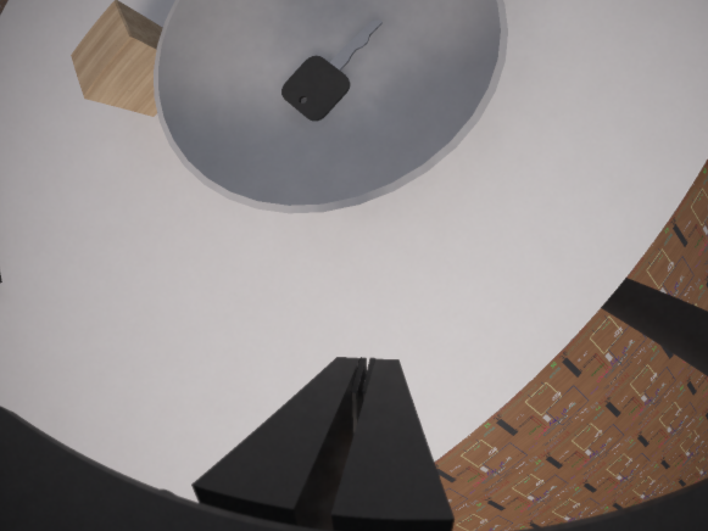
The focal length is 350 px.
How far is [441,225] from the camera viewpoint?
162 millimetres

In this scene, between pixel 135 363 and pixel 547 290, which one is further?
pixel 135 363

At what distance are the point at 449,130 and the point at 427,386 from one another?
0.13 metres

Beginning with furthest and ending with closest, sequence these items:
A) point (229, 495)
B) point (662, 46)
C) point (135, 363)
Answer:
1. point (135, 363)
2. point (662, 46)
3. point (229, 495)

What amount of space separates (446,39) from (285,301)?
0.497 ft

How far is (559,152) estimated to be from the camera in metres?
0.14

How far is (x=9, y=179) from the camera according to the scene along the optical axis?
0.707 feet

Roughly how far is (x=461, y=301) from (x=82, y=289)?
0.866 ft

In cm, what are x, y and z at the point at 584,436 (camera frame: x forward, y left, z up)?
(91.0, -76.7, -59.9)

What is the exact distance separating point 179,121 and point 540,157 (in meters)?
0.17

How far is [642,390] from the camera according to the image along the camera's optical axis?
0.85 m

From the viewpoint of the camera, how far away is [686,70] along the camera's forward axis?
0.12 metres

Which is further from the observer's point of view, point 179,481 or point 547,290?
point 179,481

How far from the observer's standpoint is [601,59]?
130 mm

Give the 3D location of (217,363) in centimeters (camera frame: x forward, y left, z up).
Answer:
(19.7, 8.4, -5.9)

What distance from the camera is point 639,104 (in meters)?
0.13

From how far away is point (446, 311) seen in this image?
0.17 m
